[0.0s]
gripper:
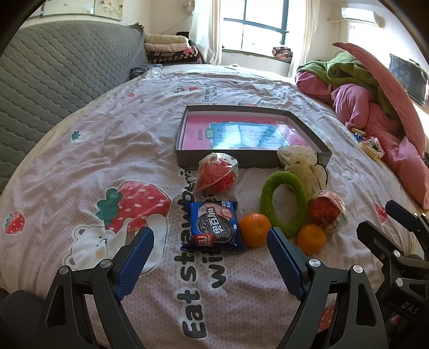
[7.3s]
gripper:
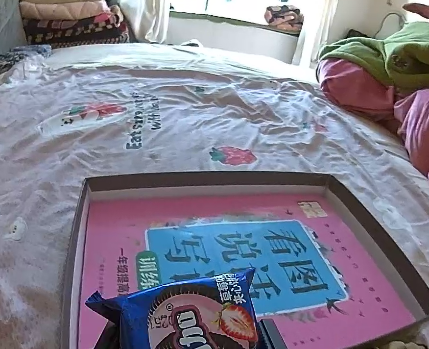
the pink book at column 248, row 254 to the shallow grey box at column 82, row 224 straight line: 15.6 centimeters
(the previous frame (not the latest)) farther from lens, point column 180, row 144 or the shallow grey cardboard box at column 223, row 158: Point column 180, row 144
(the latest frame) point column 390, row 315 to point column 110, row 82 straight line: 71.7 centimeters
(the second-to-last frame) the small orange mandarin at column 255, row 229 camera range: 17.2 centimeters
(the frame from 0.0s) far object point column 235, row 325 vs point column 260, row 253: Point column 260, row 253
